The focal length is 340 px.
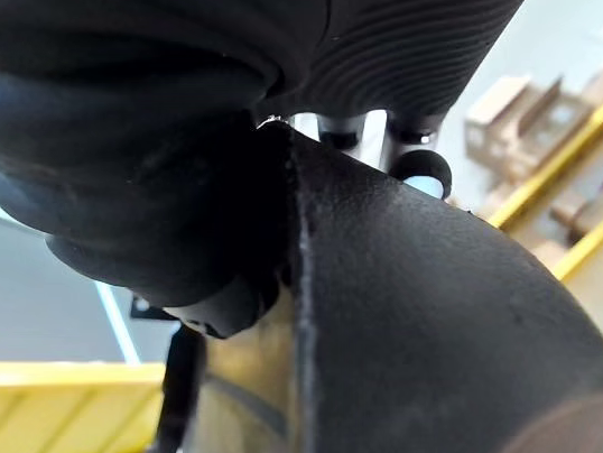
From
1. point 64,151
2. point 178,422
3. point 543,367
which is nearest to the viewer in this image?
point 64,151

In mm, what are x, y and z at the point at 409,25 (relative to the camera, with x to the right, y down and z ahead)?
(24, -45, 81)

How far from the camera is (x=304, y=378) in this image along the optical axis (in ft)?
0.17

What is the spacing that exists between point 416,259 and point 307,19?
0.05 m

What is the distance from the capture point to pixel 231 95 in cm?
6.0

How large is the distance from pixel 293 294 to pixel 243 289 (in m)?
0.03

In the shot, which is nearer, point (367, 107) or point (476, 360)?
point (476, 360)

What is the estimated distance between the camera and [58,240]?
6.6 centimetres

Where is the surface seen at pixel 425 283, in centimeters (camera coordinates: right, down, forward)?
(2.6, 1.2, 7.1)

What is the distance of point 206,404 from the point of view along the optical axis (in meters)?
0.10

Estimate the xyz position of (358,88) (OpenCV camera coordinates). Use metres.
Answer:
(0.016, -0.040, 0.102)

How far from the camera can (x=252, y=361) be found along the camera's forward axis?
82mm

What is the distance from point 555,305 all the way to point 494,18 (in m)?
0.07

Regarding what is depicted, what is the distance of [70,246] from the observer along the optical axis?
2.62 inches

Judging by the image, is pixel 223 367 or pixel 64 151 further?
pixel 223 367

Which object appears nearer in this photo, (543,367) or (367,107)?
(543,367)

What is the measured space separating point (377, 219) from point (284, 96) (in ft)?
0.15

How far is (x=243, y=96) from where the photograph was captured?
6.3 centimetres

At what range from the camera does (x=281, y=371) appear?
0.235ft

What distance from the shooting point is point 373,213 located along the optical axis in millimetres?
79

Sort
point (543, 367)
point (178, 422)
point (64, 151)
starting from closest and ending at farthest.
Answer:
point (64, 151), point (543, 367), point (178, 422)

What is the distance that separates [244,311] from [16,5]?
0.221ft

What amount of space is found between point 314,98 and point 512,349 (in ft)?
0.27
